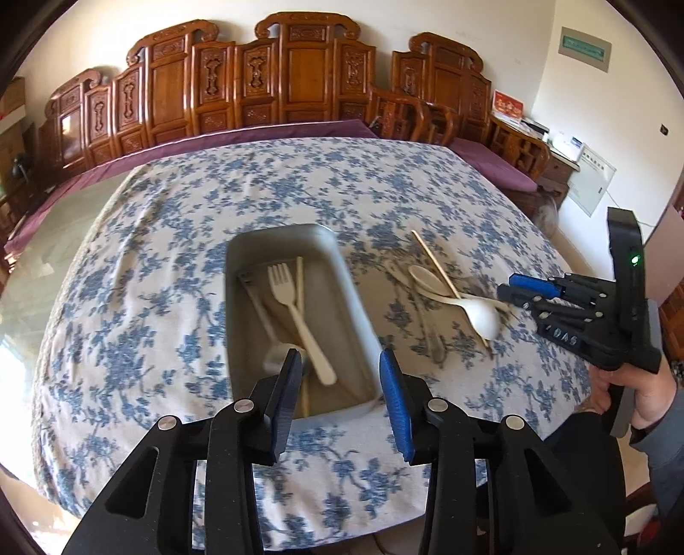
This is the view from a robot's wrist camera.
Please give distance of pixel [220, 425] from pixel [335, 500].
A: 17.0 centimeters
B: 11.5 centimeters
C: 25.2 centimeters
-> A
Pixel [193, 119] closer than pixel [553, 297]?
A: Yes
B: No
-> B
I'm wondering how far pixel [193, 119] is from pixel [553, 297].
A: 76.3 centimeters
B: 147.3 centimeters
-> B
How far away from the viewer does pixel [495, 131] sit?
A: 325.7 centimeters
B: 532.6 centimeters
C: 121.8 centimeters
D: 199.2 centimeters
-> C
